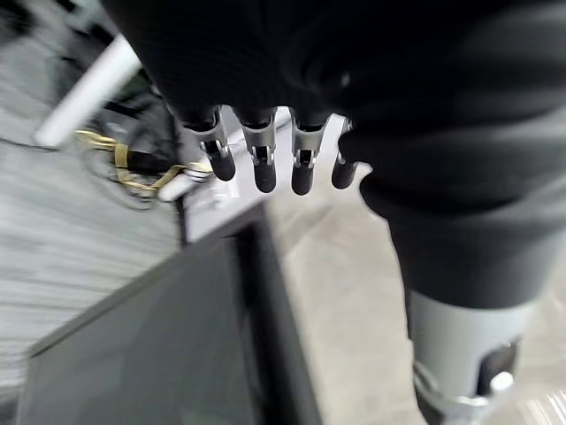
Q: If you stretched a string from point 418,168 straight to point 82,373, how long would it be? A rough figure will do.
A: about 37 centimeters
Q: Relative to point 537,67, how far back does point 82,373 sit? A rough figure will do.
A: about 25 centimeters
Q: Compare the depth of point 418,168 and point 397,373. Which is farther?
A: point 397,373
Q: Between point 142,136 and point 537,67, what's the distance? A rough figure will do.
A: about 112 centimeters
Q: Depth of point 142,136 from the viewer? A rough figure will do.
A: about 97 centimeters
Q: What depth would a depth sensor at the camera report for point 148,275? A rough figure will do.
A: about 30 centimeters
